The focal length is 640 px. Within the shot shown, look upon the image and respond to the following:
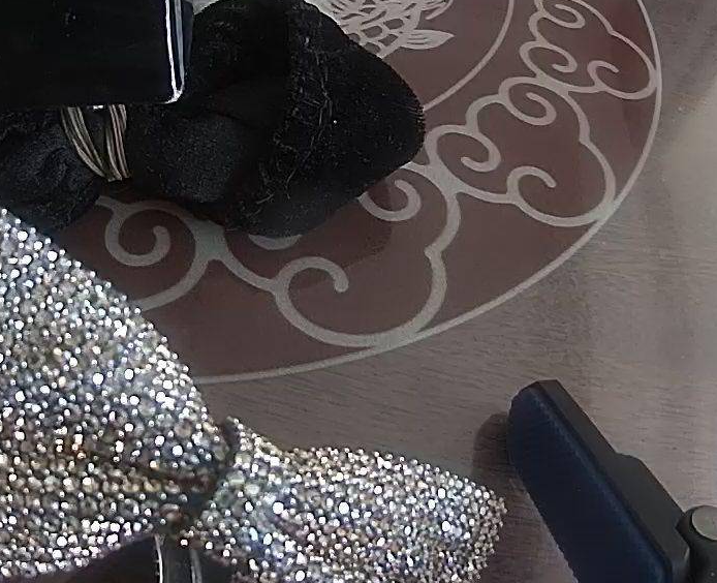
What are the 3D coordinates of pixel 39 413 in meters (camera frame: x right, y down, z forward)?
(-0.034, 0.014, 0.062)

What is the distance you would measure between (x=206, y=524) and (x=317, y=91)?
7.8 centimetres

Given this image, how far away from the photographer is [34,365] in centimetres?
6.2

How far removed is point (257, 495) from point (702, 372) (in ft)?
0.378

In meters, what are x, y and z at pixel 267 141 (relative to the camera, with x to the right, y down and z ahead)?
(-0.017, -0.028, 0.116)

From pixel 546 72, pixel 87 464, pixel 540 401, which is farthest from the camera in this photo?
pixel 546 72

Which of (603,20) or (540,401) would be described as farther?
(603,20)

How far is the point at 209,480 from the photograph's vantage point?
0.069m

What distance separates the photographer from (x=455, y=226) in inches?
5.71

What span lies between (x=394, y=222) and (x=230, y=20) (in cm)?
5.7

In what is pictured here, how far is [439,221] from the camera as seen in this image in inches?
5.71

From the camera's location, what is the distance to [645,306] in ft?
0.470

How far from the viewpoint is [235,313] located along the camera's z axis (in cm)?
12.6

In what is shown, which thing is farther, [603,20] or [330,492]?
[603,20]

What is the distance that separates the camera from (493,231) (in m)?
0.146

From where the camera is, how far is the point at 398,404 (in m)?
0.123

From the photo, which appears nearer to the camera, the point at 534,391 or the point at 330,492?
the point at 330,492

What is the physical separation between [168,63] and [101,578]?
8.9cm

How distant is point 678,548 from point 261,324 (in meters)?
0.087

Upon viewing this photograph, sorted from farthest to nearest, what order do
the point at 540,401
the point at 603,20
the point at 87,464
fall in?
1. the point at 603,20
2. the point at 540,401
3. the point at 87,464

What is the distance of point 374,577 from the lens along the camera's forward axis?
0.254 ft

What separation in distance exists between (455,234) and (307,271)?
0.035 metres

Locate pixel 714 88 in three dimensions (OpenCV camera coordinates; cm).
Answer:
(12.9, -6.4, 19.2)
